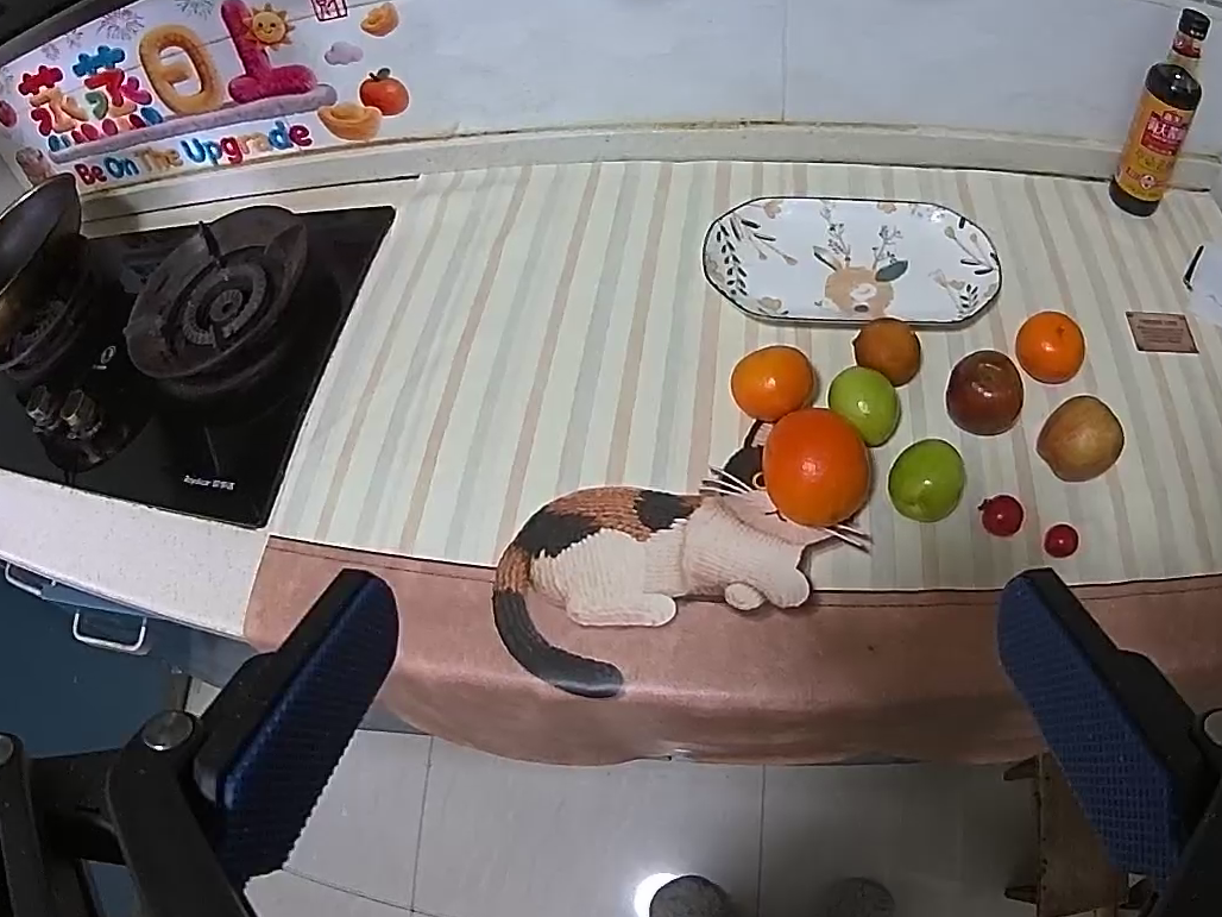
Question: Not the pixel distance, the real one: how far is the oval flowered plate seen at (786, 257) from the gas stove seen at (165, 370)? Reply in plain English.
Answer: The actual distance between the oval flowered plate seen at (786, 257) and the gas stove seen at (165, 370) is close to 654 mm.

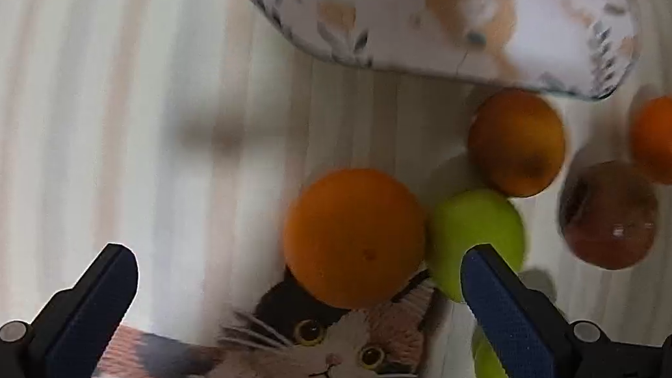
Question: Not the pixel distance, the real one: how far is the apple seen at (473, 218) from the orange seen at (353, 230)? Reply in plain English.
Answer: The actual distance between the apple seen at (473, 218) and the orange seen at (353, 230) is close to 57 mm.

